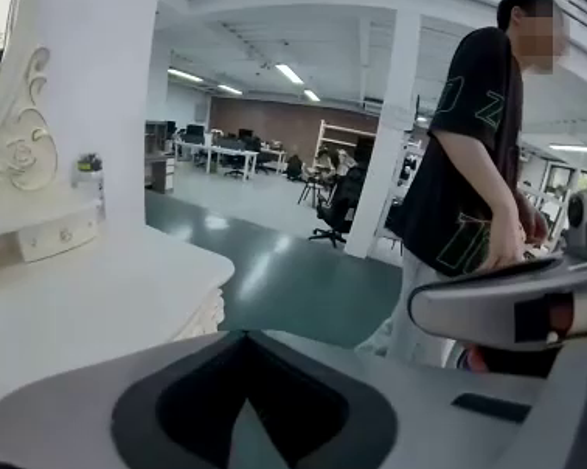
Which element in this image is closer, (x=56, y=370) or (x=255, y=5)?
(x=56, y=370)

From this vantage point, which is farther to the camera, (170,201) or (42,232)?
(170,201)

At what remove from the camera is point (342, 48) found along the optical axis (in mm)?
3036

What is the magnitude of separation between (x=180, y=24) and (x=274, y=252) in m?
3.155

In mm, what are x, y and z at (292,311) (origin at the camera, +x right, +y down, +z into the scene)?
(4, 507, 1528)

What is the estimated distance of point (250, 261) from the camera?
198.1cm

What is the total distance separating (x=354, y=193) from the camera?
2.720 meters

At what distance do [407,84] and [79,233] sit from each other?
7.933ft

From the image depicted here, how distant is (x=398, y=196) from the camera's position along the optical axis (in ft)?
7.697

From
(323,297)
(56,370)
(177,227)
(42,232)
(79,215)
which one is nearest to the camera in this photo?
(56,370)

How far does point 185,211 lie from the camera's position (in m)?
2.711

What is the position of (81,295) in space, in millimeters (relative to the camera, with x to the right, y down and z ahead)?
(-321, 103, 266)

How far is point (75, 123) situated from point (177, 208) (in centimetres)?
259.1

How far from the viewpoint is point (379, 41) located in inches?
103.65

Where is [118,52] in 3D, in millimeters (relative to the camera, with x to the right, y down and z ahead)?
(-428, -477, 393)

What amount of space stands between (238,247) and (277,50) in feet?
11.782

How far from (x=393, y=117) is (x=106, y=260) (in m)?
2.300

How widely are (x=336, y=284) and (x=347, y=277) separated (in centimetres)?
20.2

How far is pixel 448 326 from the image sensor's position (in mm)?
115

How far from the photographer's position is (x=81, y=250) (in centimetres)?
34.9

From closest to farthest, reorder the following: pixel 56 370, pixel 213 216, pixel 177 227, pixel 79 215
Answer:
pixel 56 370
pixel 79 215
pixel 177 227
pixel 213 216

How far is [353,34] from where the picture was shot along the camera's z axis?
258.0cm

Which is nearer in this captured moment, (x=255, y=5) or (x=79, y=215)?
(x=79, y=215)
